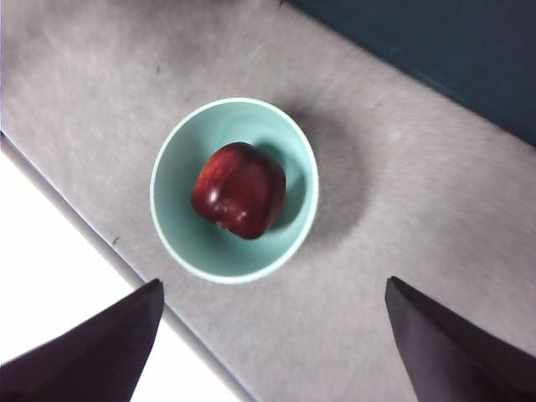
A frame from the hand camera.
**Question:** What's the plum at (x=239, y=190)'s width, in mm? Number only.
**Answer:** 62

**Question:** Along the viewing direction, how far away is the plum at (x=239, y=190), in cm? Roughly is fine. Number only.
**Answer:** 25

